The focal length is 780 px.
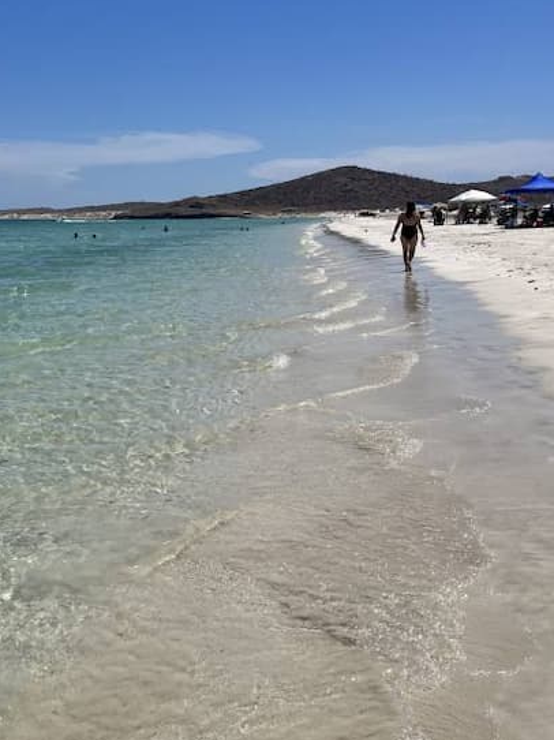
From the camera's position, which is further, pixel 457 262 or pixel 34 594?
pixel 457 262

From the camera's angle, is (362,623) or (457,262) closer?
(362,623)

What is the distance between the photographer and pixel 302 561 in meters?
4.31

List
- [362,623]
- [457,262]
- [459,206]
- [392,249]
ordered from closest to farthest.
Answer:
1. [362,623]
2. [457,262]
3. [392,249]
4. [459,206]

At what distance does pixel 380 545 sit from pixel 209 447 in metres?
2.34

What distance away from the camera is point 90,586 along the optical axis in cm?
414

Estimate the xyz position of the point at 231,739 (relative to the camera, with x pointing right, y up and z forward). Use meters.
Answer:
(-0.17, -1.31, 2.88)

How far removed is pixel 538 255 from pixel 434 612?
24.3 metres

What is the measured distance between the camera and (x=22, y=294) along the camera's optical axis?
67.5ft

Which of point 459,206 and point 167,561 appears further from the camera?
point 459,206

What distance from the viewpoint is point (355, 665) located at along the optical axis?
3300 millimetres

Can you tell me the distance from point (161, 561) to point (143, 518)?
668 mm

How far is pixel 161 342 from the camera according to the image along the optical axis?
1171cm

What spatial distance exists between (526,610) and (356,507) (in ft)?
4.98

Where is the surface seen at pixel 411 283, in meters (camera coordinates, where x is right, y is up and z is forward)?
(3.41, 2.22, 19.92)

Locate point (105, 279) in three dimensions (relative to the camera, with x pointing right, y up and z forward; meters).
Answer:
(-5.77, 3.06, 25.80)

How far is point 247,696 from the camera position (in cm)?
313

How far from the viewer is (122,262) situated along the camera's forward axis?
3529cm

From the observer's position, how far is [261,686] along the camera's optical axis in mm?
3198

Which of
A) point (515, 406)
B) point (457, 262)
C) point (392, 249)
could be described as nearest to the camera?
point (515, 406)

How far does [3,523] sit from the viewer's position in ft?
16.4

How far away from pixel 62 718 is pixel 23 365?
7.73m

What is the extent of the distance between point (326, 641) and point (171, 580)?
1014 mm
